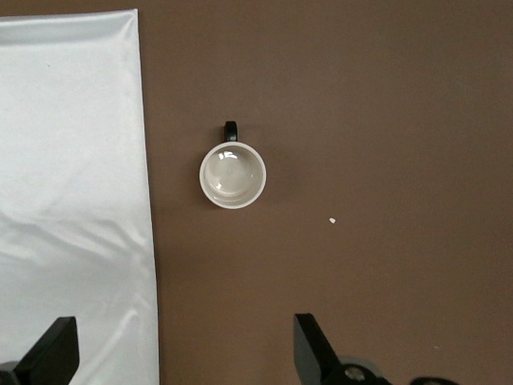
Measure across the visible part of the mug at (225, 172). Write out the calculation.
Real size ≈ 10.3 cm
Edges: (202, 190), (255, 150)
Apparent size = √((255 − 202)² + (190 − 150)²) = 66 px
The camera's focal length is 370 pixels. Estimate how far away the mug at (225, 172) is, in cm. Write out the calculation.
Depth = focal length × real size / apparent size = 370 × 10.3 / 66 = 57.7 cm
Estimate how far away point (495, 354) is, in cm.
62.9
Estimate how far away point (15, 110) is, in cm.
59.4
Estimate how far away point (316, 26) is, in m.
0.577
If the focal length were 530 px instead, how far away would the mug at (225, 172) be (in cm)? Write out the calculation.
Depth = focal length × real size / apparent size = 530 × 10.3 / 66 = 82.7 cm
